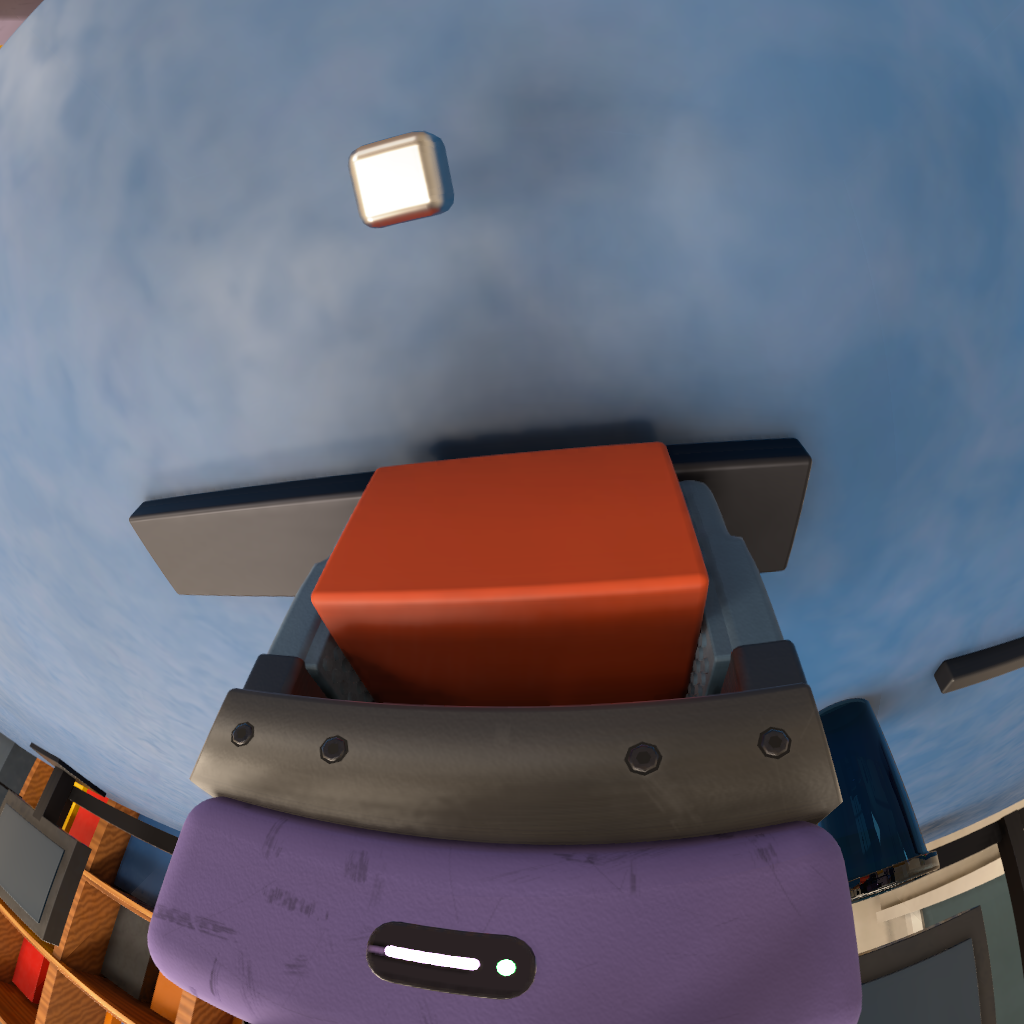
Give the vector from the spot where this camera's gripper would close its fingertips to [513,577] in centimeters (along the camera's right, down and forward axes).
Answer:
(-0.5, 0.1, -5.1)

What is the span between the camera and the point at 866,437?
0.11m

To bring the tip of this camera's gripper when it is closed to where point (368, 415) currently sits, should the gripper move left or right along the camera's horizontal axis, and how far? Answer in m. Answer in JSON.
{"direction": "left", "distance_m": 0.043}

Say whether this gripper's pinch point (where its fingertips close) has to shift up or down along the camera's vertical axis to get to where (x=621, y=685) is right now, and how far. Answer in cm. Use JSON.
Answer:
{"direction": "down", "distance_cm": 2.4}

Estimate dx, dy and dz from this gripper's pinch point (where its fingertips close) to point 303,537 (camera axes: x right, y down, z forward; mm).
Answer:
(-67, -3, 5)

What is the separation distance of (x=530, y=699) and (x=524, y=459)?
2.04 inches

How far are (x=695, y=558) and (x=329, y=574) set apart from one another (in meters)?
0.07

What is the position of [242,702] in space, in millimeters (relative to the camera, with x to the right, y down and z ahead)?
(-46, 32, 70)

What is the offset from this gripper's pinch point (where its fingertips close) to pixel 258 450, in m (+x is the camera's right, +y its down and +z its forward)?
(-0.081, -0.028, 0.002)

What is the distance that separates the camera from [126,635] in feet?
0.71

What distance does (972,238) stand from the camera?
0.236 ft

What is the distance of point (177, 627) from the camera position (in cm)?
20.1

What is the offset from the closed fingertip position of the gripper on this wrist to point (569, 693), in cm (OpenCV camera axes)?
(0.6, 2.6, -3.7)

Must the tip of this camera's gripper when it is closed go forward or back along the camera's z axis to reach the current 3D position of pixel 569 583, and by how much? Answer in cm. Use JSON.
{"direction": "back", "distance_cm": 5.4}

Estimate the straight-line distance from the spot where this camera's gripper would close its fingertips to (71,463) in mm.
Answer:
187

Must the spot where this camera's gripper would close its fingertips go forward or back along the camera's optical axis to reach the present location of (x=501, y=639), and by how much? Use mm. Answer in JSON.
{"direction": "back", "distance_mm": 47}

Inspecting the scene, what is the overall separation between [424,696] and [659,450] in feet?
0.24

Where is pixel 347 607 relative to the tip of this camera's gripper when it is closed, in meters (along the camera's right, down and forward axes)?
(-0.035, 0.007, -0.048)

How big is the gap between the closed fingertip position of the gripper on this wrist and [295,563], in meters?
0.07

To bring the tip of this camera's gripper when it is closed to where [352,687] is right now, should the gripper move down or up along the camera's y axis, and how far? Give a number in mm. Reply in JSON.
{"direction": "down", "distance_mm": 28}
